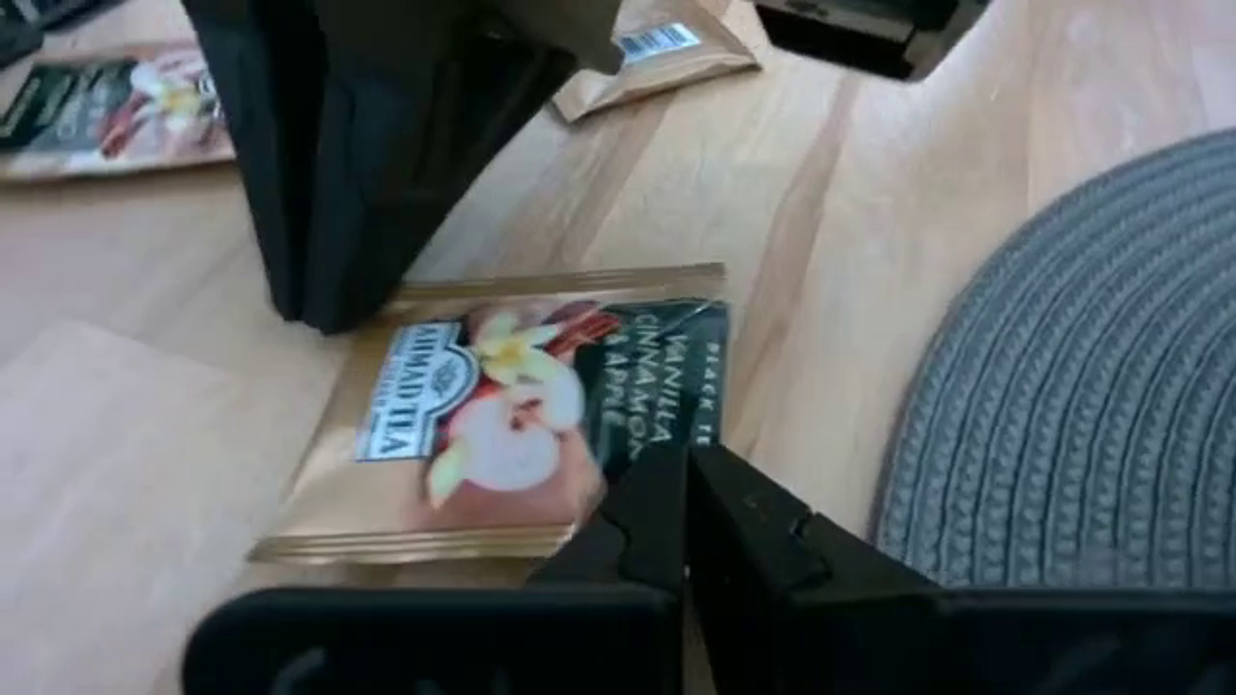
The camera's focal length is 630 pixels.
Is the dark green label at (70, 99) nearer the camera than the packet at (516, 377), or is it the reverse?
Should be the packet.
